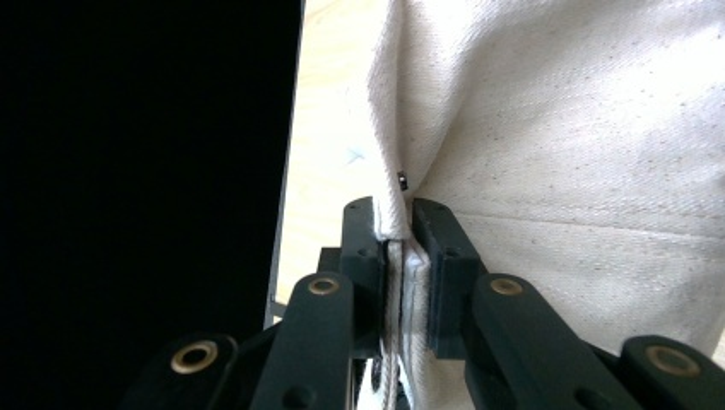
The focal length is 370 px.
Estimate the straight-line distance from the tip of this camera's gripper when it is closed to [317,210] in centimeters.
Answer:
40.5

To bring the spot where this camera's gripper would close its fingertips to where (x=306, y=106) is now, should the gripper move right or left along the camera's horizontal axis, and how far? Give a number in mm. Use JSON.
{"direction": "left", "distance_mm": 87}

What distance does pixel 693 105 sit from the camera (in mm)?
127

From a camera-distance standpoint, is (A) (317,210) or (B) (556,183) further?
(A) (317,210)

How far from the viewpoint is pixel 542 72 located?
0.139 meters

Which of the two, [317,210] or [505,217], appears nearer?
[505,217]

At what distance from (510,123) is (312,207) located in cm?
39.1

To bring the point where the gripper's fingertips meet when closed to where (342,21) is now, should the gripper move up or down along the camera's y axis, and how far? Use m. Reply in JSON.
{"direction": "up", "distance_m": 0.241}

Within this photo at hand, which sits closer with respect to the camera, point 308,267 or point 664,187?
point 664,187

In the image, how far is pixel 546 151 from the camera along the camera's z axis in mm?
152

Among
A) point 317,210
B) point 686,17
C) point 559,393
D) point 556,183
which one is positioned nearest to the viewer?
point 559,393

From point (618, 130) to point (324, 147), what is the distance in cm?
39.4

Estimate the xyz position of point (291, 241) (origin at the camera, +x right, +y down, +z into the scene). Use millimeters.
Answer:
(-104, 55, 552)

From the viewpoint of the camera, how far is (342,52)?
0.474 meters

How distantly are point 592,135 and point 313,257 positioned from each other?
416 mm

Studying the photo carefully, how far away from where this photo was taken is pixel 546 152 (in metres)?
0.152

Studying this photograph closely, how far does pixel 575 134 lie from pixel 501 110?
0.030 meters

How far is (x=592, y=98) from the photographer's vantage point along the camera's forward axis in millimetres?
141

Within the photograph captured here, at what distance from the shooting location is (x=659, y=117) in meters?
0.134

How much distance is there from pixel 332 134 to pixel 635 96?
385 mm

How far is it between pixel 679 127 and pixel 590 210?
4.1 centimetres

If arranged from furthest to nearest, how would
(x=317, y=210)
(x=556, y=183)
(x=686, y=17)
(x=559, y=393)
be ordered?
(x=317, y=210), (x=556, y=183), (x=686, y=17), (x=559, y=393)

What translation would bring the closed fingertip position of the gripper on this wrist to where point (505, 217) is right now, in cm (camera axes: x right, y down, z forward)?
(5.4, -0.1, 5.2)

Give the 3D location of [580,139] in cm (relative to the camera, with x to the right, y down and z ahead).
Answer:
(8.6, -2.6, 14.6)

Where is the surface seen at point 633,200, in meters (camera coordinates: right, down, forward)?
(0.106, -0.001, 0.144)

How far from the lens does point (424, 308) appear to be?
3.24 inches

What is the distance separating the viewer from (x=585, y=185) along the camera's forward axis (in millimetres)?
150
